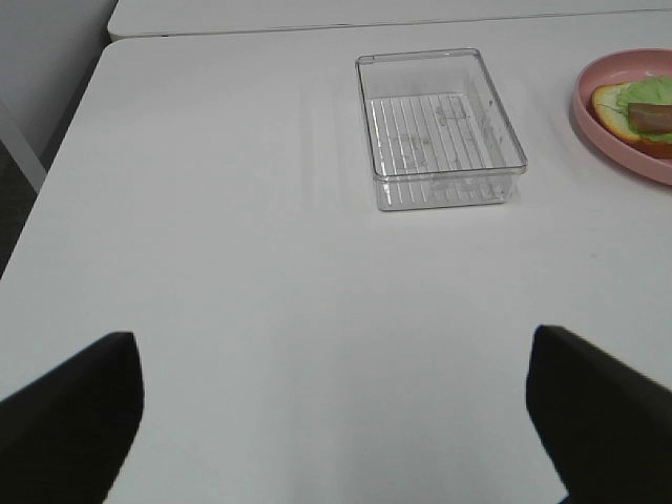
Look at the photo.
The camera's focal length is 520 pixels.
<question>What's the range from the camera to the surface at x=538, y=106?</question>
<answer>0.574 m</answer>
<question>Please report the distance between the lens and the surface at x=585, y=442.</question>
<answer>0.099 m</answer>
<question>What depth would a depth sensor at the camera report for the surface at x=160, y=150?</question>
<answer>0.547 m</answer>
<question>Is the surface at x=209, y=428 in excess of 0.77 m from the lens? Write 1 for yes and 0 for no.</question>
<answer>0</answer>
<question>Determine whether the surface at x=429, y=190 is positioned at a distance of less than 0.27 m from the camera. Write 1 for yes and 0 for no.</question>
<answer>0</answer>
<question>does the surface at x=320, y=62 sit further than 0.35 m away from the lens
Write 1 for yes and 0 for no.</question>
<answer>1</answer>
